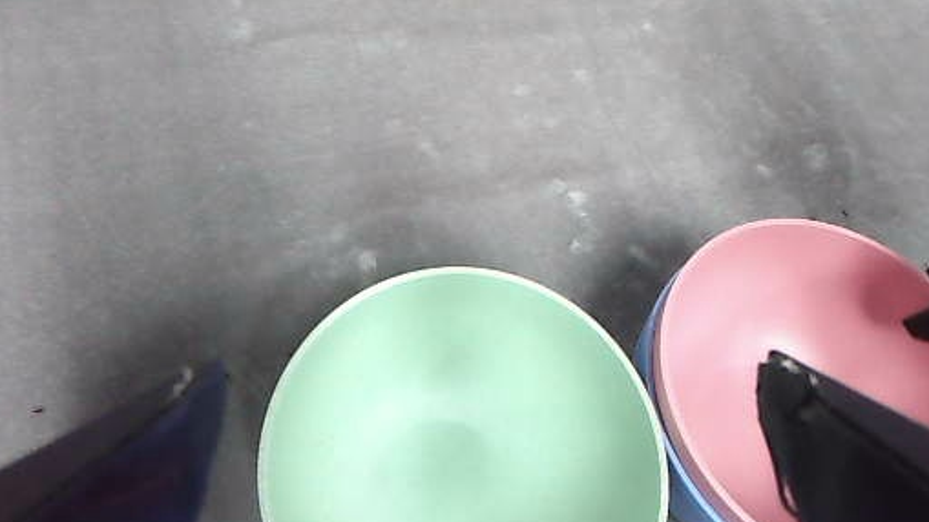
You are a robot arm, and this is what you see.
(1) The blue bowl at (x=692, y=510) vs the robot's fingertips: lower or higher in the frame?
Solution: In the frame, the blue bowl at (x=692, y=510) appears lower than the robot's fingertips.
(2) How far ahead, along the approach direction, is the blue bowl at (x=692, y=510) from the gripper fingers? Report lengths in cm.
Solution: About 15.6 cm, forward only.
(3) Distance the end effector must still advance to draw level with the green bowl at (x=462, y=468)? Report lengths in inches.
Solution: 7.5 in.
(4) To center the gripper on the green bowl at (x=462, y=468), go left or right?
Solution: Looks like left.
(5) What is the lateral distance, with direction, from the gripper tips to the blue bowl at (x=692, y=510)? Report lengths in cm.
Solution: Probably 7.9 cm right.
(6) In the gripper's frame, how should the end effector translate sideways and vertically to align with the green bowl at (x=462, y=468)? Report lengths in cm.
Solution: Go 1.4 cm left and 16.3 cm down.
